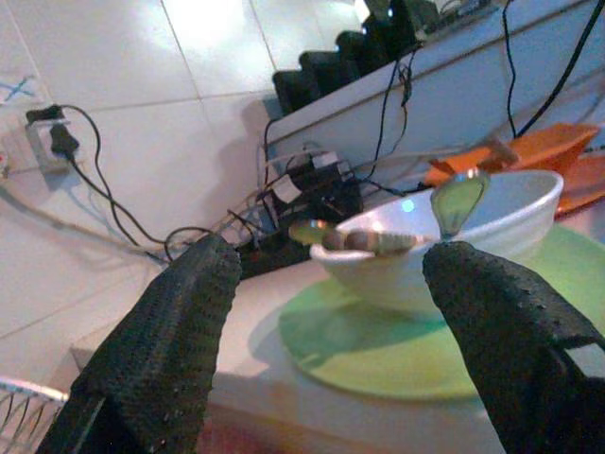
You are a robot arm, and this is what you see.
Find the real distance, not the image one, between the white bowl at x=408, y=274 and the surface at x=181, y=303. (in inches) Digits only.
5.7
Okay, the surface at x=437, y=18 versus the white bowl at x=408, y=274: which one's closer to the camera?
white bowl at x=408, y=274
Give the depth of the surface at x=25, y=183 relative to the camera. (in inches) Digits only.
21.5
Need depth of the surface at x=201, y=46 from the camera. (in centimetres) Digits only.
82.8
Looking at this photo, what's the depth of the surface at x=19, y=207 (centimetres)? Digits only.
53.7
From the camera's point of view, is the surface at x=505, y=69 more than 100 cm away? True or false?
false
